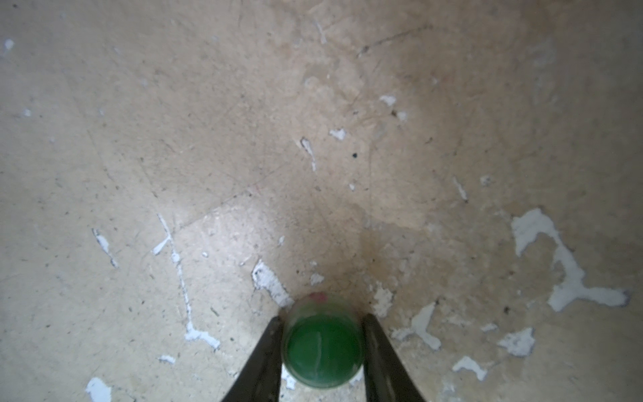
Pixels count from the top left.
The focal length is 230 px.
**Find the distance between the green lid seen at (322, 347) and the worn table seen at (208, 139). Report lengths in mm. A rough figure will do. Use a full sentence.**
In the real scene, the green lid seen at (322, 347) and the worn table seen at (208, 139) are separated by 82 millimetres, point to point.

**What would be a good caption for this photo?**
A round green object sits between two dark gripper fingers above a worn brownish surface.

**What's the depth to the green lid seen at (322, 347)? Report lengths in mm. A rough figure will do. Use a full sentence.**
From the viewpoint of this photo, the green lid seen at (322, 347) is 83 millimetres away.

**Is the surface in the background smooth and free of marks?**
No, it's scratched and chipped.

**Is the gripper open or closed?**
Partly open, around an object.

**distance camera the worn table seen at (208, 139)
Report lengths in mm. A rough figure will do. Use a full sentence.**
The depth of the worn table seen at (208, 139) is 82 millimetres.

